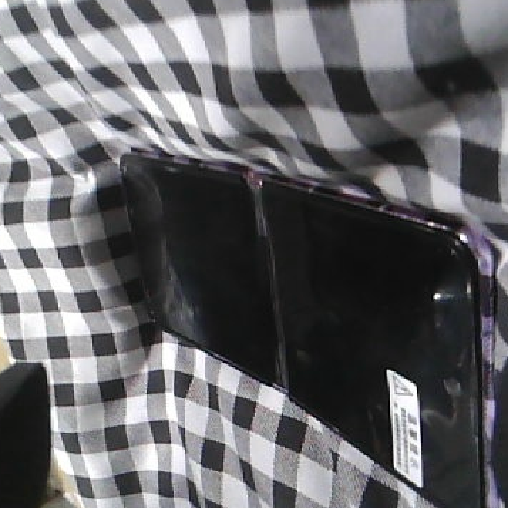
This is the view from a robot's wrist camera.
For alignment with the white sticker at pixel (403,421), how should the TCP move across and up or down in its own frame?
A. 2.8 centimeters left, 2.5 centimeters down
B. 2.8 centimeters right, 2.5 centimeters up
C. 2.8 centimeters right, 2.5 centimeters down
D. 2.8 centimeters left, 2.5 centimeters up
C
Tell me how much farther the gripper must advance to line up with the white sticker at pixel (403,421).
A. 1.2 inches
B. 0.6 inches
A
